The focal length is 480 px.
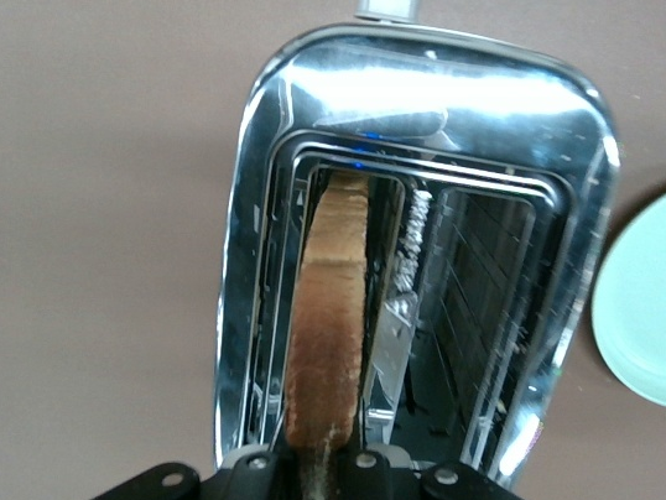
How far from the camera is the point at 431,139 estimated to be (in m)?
0.18

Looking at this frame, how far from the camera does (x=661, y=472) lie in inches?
16.99

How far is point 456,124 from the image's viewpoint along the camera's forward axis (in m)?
0.17

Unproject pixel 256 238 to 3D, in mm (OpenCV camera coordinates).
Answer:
(-31, -5, 195)

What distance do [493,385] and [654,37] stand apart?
28.2 centimetres

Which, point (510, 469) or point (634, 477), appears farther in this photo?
point (634, 477)

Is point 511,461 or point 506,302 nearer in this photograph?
point 506,302

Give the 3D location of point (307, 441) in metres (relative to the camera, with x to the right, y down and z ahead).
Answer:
(-0.006, 0.049, 0.123)

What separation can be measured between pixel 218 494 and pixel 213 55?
1.032ft

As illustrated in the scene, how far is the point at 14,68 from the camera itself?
361 millimetres

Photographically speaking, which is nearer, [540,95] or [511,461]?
[540,95]

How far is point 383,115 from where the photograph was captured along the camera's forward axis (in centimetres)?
17.4

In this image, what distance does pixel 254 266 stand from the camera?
0.654 ft

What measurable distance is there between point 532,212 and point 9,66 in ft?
1.26

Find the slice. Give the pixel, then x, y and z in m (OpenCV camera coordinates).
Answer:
[329, 313], at (-0.001, 0.016, 0.118)

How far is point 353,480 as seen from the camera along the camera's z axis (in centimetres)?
10.9

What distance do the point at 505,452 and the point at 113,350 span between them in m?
0.35

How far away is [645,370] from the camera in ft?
1.27
